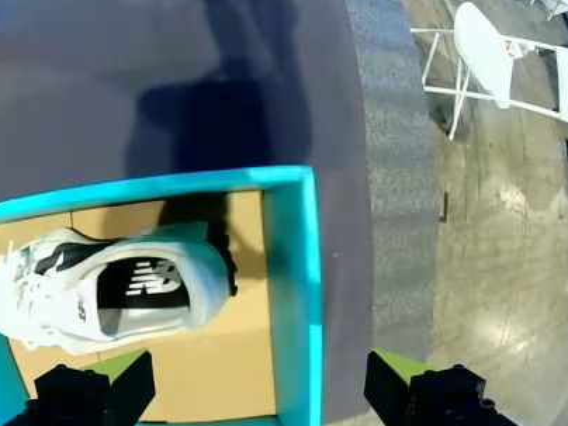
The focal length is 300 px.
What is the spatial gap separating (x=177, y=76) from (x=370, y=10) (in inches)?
11.10

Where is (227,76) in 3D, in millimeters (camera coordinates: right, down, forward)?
(-59, -150, 297)

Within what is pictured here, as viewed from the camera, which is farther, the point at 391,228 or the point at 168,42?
the point at 391,228

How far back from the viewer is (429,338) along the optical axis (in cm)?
38.0

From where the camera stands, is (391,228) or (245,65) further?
(391,228)

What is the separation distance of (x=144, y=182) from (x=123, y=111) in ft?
0.58

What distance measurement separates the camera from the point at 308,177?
17.6 cm

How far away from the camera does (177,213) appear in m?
0.28

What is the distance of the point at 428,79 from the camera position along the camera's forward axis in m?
1.25

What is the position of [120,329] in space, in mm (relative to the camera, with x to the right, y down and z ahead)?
(-129, 90, 196)

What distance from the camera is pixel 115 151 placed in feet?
0.89

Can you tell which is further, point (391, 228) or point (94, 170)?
point (391, 228)

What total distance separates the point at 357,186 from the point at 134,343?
31.2cm

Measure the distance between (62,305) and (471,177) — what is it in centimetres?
166.3

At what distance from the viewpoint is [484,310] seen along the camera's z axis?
1428 millimetres

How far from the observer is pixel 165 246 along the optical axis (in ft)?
0.65

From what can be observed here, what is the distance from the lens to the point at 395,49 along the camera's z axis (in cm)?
35.1

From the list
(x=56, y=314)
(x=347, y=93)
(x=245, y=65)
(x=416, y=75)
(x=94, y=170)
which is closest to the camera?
(x=56, y=314)

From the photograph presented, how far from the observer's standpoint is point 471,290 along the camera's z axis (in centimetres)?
138.1

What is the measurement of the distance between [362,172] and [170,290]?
24.2 centimetres

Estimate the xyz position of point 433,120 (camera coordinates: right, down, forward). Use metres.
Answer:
(0.722, -0.458, 1.260)

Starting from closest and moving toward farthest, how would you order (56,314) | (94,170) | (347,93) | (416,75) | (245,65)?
(56,314), (94,170), (245,65), (347,93), (416,75)

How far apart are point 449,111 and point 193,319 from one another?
1.55m
